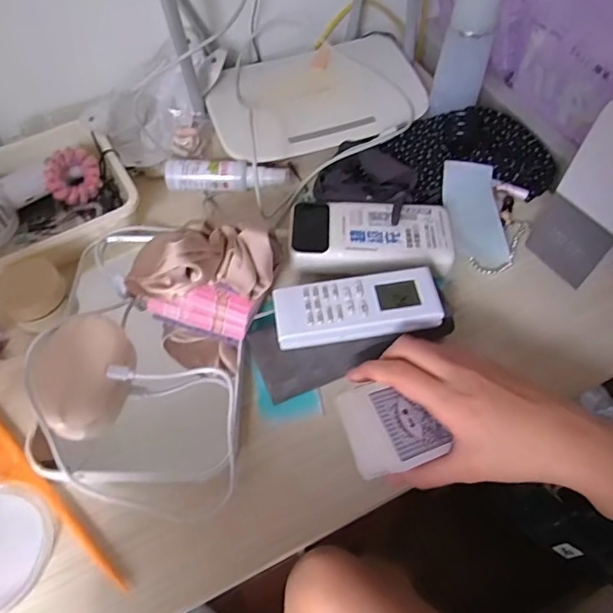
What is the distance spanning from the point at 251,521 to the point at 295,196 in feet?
0.981

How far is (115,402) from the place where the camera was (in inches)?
14.83

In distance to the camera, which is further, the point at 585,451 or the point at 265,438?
the point at 265,438

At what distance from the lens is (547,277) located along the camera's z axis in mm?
460

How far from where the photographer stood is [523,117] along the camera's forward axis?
0.581m

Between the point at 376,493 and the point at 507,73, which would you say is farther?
the point at 507,73

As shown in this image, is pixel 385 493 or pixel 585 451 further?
pixel 385 493

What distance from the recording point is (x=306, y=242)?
42.6cm

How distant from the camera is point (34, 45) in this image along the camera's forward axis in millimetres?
574

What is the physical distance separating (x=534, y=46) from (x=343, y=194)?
27.0 centimetres

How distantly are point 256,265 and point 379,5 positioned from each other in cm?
44.4

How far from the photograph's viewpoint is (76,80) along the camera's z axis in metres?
0.605

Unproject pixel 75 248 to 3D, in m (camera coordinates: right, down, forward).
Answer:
(-0.203, -0.051, 0.436)

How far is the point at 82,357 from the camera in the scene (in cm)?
35.6

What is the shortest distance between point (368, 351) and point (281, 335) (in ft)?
0.228

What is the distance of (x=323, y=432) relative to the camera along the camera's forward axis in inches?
15.52

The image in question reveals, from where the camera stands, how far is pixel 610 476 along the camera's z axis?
0.296 metres

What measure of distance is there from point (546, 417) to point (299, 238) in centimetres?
23.5

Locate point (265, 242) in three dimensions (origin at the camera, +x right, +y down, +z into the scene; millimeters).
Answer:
(-29, -45, 352)

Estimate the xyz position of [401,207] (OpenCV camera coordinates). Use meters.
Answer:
(0.085, -0.089, 0.444)

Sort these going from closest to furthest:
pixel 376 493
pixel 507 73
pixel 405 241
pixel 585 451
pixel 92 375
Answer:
pixel 585 451 → pixel 92 375 → pixel 376 493 → pixel 405 241 → pixel 507 73

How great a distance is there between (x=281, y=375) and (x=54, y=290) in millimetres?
203

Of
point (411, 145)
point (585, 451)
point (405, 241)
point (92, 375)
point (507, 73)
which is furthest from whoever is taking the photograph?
point (507, 73)
